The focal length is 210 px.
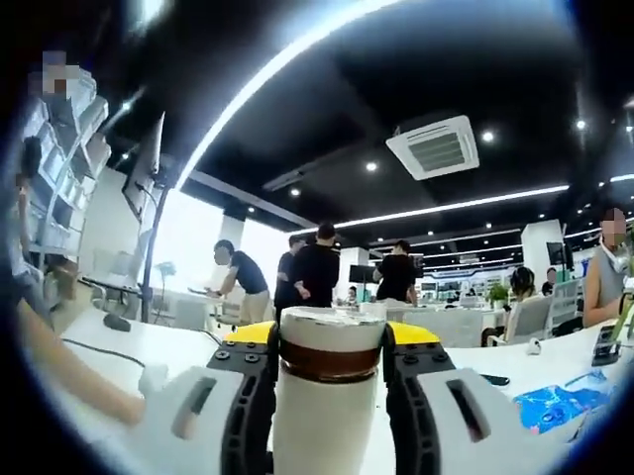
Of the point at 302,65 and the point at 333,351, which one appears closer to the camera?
the point at 333,351

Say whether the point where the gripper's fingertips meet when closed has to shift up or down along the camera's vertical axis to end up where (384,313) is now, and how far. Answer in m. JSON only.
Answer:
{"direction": "down", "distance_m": 0.241}

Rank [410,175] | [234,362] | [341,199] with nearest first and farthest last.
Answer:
[234,362]
[410,175]
[341,199]

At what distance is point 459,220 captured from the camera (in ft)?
13.663

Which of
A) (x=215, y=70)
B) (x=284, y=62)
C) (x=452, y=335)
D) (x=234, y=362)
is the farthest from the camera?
(x=215, y=70)

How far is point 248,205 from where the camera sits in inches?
175.31

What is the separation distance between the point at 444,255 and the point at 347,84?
519.7 centimetres

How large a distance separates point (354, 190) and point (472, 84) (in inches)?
104.45

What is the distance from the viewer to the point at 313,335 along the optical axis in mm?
89

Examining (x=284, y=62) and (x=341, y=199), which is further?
(x=341, y=199)

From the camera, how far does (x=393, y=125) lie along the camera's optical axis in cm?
217.4

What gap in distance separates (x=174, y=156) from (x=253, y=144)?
5.291 ft

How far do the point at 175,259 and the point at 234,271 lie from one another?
2.192 m

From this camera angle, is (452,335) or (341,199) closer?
(452,335)

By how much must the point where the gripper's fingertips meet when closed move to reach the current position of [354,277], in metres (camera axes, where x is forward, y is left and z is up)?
(3.708, -0.486, -0.820)

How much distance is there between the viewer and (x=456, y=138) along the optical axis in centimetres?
178.3

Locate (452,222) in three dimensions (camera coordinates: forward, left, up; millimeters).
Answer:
(4312, -2935, 206)

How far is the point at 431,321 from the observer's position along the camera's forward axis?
3.089 ft

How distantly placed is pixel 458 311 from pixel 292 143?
2.698m

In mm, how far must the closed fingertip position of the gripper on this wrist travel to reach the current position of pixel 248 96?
2037

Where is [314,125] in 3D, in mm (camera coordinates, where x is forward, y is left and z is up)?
(2338, 160, 1300)

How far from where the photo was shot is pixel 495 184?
2.687 m

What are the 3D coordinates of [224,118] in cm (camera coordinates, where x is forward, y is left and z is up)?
(174.5, 106.6, 116.6)

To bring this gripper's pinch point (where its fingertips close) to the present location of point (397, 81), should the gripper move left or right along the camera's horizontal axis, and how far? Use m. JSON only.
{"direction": "right", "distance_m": 0.682}

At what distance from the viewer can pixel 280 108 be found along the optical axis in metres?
2.091

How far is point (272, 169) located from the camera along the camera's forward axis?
10.814 ft

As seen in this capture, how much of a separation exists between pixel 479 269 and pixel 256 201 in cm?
619.7
